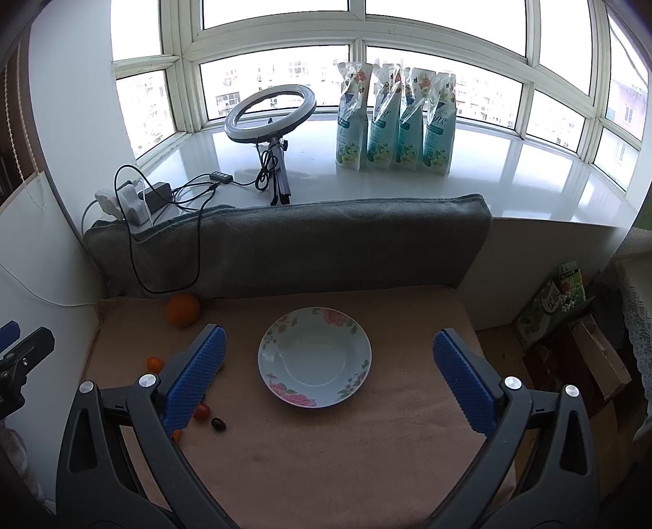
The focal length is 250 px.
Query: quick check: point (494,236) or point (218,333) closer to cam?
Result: point (218,333)
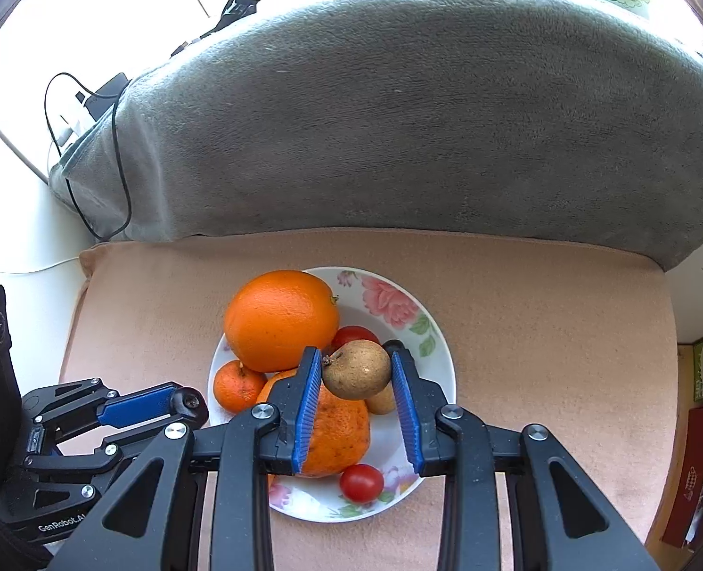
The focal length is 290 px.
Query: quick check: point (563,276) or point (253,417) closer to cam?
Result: point (253,417)
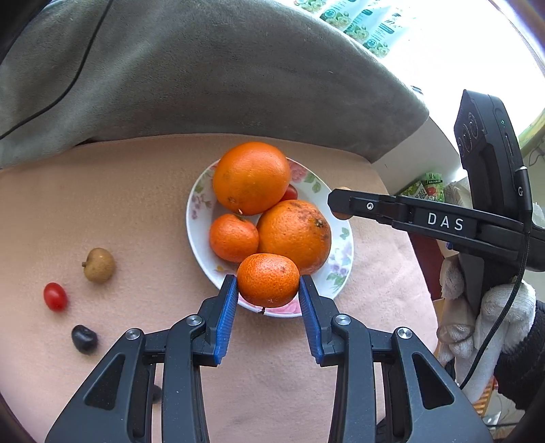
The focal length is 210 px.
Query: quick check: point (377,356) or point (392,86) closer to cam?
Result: point (377,356)
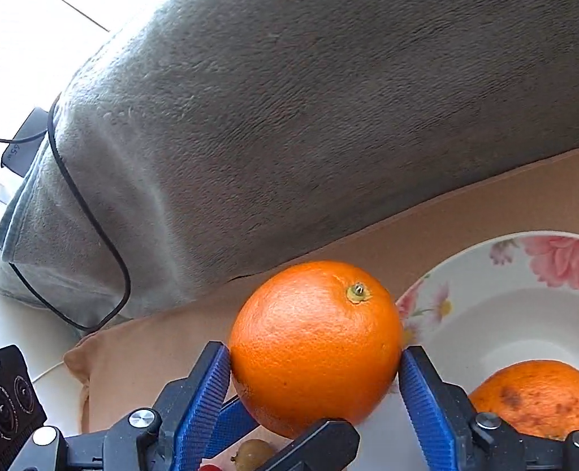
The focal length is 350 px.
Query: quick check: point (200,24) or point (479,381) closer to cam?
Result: point (200,24)
